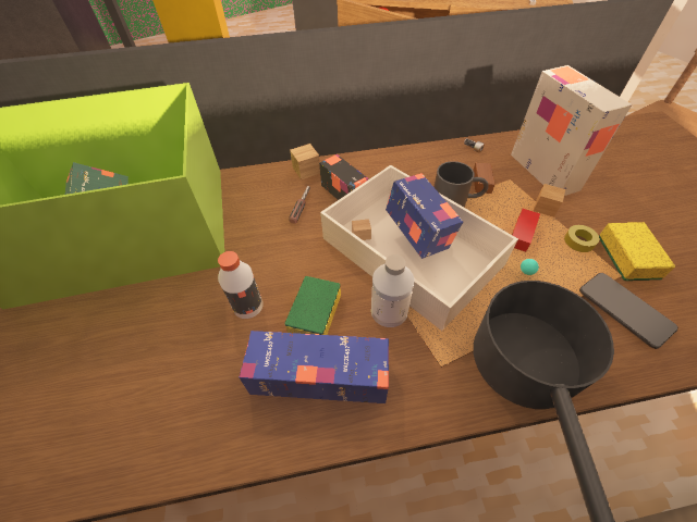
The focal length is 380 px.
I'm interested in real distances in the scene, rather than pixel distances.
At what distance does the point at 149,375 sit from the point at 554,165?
888mm

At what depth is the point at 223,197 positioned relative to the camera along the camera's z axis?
34.25 inches

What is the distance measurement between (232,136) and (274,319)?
2.025 ft

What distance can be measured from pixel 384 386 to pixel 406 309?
14.8 cm

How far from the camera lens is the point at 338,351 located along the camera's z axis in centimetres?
55.4

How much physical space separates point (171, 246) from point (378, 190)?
0.42m

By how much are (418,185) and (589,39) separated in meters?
0.78

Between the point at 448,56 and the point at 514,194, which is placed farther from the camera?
the point at 448,56

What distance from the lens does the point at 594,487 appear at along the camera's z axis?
400mm

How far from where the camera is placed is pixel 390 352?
62.6cm

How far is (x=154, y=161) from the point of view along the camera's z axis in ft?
2.83

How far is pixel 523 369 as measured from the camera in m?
0.60

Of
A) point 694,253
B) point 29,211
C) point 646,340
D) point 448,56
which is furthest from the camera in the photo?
point 448,56

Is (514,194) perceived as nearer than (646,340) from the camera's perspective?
No

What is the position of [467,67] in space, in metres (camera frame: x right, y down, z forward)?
(0.322, -0.521, 1.025)

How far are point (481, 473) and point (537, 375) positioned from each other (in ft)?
2.22

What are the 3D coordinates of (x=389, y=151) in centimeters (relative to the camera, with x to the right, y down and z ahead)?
(10.4, -27.8, 96.5)

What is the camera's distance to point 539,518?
3.379ft

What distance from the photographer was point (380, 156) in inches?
37.57

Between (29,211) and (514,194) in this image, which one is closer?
(29,211)

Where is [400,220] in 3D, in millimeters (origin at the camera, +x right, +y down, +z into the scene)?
(97, -77, 713)

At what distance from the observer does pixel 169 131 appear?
32.13 inches

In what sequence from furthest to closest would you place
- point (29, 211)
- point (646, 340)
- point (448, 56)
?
point (448, 56) → point (646, 340) → point (29, 211)
